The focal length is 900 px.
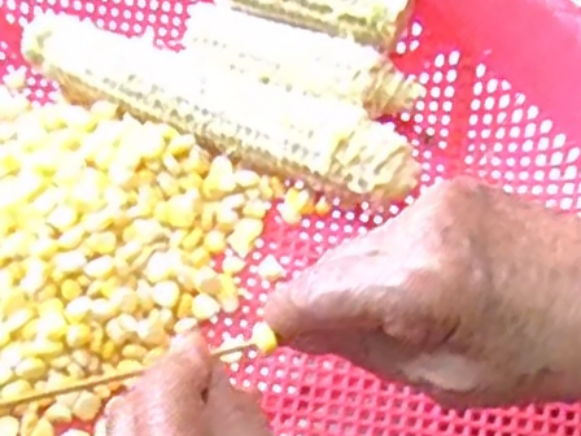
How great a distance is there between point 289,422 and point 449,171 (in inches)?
5.17

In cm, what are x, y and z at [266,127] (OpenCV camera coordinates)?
(-1.0, -3.7, 37.0)

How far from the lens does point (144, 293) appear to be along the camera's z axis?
0.356 m

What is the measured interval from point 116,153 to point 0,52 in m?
0.098

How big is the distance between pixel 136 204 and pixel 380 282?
0.149 m

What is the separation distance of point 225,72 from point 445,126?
0.102 meters

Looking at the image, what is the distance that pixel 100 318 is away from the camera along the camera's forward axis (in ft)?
1.150

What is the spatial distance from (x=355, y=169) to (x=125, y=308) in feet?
0.349

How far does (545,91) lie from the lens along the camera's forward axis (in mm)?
373

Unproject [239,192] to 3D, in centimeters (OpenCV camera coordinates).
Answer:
(-2.2, -1.1, 38.2)

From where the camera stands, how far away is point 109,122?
0.390 metres

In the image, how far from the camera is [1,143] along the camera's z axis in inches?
15.65

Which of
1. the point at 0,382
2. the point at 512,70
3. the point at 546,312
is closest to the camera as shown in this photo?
the point at 546,312

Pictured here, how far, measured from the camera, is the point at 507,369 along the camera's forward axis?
0.827ft

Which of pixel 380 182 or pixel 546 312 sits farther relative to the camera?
pixel 380 182

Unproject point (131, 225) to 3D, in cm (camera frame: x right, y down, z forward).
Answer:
(-6.4, 0.3, 36.7)

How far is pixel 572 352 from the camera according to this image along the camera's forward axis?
0.251 meters

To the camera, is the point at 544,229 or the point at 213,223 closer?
the point at 544,229

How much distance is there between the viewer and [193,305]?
360mm

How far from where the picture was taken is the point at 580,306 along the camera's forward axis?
25.1cm

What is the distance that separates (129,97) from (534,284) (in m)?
0.204

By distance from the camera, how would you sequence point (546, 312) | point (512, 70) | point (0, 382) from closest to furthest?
point (546, 312) < point (0, 382) < point (512, 70)

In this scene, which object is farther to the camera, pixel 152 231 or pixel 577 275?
pixel 152 231
